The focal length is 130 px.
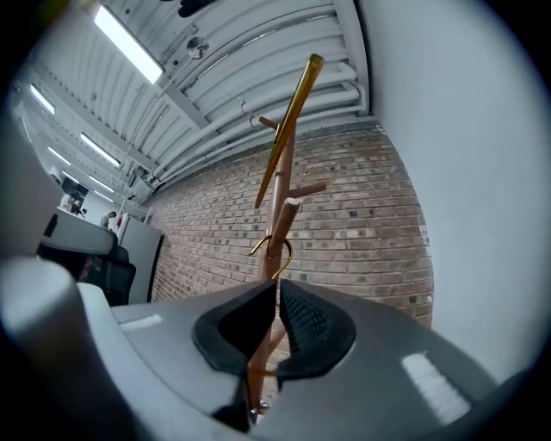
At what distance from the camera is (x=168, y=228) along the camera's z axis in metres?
1.426

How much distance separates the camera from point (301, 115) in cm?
93.3

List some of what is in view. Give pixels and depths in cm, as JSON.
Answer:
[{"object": "hook", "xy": [275, 251], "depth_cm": 16.5}]

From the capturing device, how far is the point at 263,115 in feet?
3.173

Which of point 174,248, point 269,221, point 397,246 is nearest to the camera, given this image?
point 269,221

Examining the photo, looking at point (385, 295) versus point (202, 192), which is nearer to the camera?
point (385, 295)

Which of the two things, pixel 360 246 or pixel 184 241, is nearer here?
pixel 360 246

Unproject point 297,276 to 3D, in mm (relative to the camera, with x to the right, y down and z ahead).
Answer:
(91, 309, 631)

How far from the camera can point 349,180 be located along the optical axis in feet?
2.380

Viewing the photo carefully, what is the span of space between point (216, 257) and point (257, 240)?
14.93 inches

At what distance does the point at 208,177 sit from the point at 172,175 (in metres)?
0.961

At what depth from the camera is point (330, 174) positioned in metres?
0.797

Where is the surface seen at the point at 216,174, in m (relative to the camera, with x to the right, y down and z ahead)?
(-0.748, -0.499, 1.395)

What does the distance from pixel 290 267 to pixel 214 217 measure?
0.810 meters

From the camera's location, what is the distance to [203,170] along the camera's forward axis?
5.337 ft

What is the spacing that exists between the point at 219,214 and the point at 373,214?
44.22 inches

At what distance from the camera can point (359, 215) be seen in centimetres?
62.3

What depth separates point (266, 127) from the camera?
1075mm
